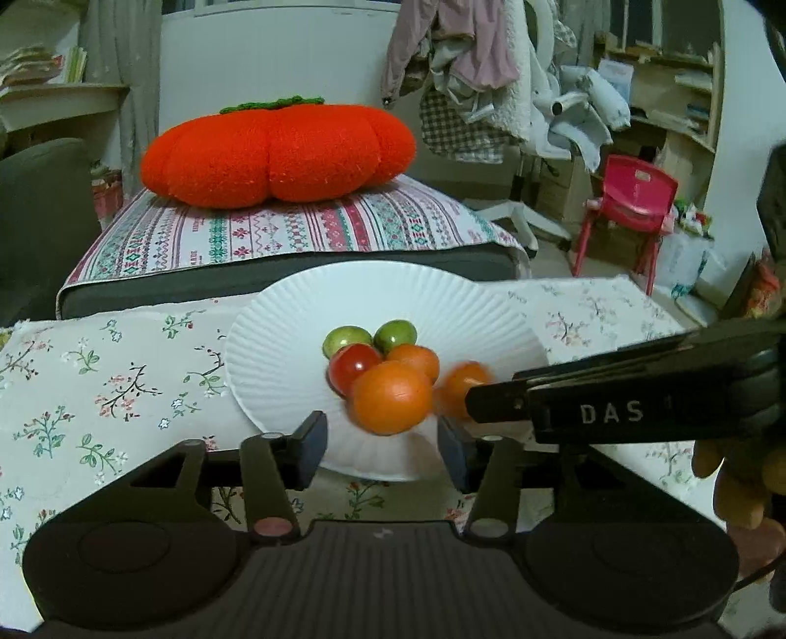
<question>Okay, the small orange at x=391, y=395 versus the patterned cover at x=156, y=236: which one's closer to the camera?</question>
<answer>The small orange is in front.</answer>
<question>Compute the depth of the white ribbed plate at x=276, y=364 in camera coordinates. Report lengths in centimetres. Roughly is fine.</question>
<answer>It's about 23 centimetres away.</answer>
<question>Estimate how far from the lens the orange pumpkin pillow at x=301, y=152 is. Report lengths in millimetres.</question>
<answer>The orange pumpkin pillow at x=301, y=152 sits about 330 millimetres away.</answer>
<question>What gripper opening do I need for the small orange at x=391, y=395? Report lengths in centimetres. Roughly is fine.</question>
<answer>I'd say 5 centimetres.</answer>
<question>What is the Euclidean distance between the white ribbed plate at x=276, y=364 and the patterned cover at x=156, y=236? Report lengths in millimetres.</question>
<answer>They're about 233 millimetres apart.</answer>
